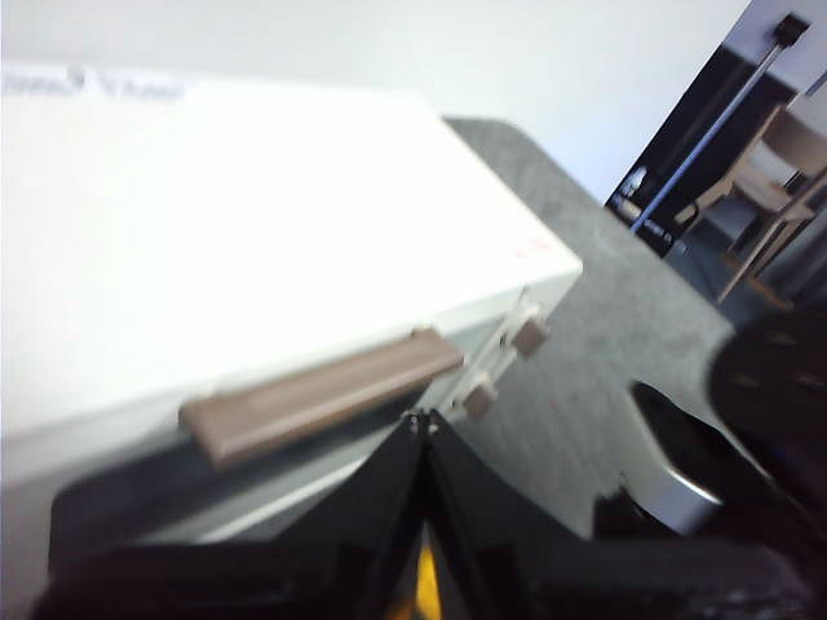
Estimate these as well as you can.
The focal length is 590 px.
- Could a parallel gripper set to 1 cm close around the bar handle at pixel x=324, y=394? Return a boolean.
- false
